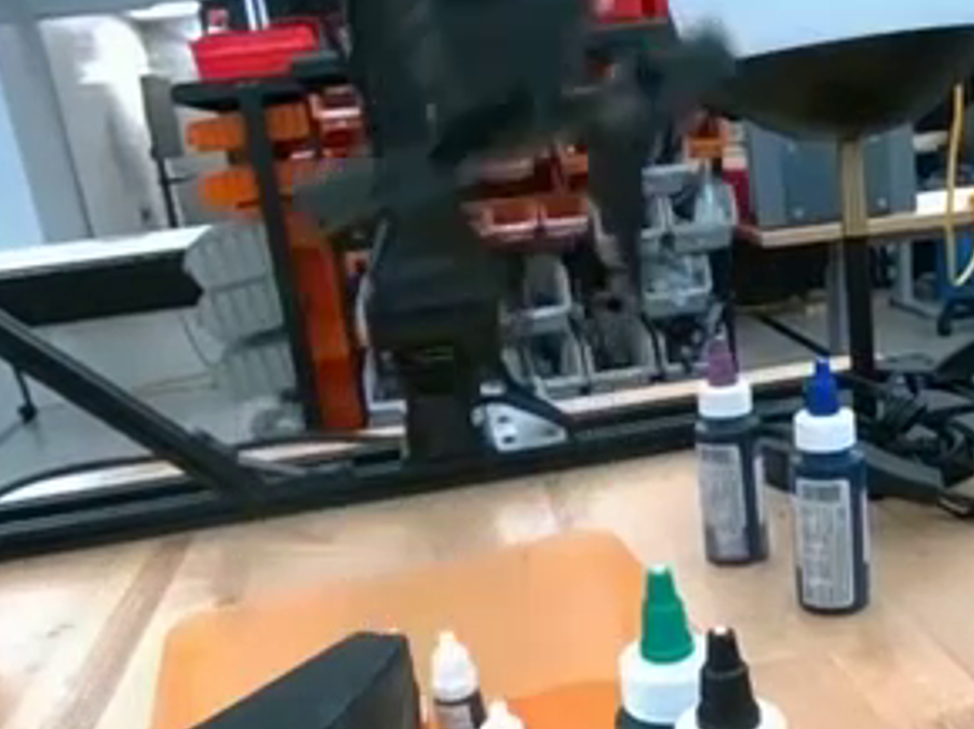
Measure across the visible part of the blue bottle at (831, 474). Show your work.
Physical size: about 11.3 cm
Edges: (831, 371), (831, 613)
Size in pixels = 613 - 371 = 242 px
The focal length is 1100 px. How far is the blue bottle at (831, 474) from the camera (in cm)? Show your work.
Depth = focal length * physical size / size in pixels = 1100 * 11.3 / 242 = 51.4 cm
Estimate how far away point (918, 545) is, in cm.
57.9
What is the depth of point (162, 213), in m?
4.641
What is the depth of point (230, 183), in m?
2.518
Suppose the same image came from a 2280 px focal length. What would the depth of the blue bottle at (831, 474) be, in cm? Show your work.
Depth = focal length * physical size / size in pixels = 2280 * 11.3 / 242 = 106.5 cm
